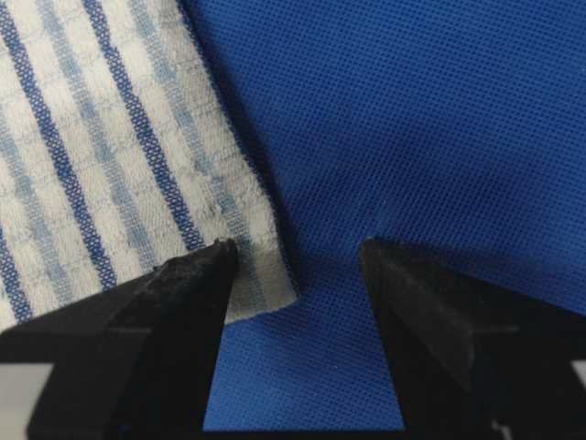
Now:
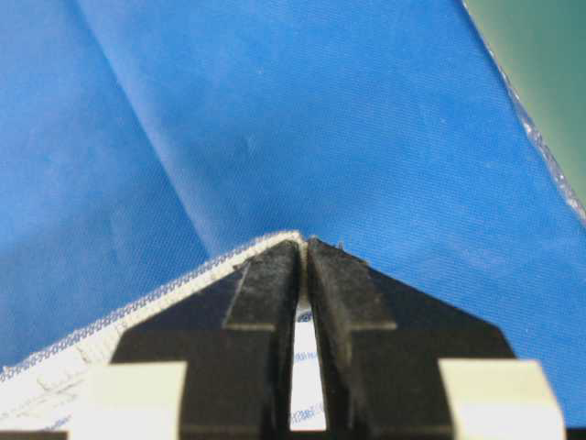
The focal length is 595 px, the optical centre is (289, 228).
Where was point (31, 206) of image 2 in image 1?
out of view
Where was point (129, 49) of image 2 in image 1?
out of view
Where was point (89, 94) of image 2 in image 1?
out of view
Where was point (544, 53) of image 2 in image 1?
out of view
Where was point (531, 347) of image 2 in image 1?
out of view
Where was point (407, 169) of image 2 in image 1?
out of view
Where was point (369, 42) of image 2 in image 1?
out of view
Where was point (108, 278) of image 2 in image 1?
out of view
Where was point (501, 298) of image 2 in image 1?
out of view
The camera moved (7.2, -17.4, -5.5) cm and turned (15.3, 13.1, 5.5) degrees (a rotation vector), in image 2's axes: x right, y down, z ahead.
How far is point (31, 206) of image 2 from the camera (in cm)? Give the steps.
In image 1: out of view, so can't triangulate
Depth ≈ 26.3 cm
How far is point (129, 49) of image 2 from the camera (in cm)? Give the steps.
In image 1: out of view, so can't triangulate
Depth ≈ 28.3 cm
